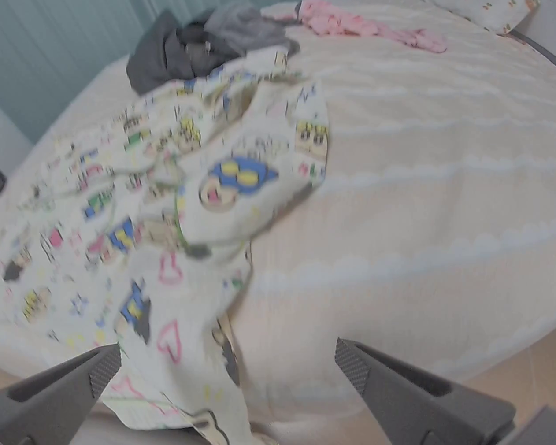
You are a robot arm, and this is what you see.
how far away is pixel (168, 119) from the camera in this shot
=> 12.3 inches
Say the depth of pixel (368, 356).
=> 3.0 inches
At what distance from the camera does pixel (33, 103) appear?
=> 43.3 inches
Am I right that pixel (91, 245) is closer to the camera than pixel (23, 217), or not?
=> yep
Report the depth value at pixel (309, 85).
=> 10.7 inches
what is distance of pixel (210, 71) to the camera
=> 14.4 inches
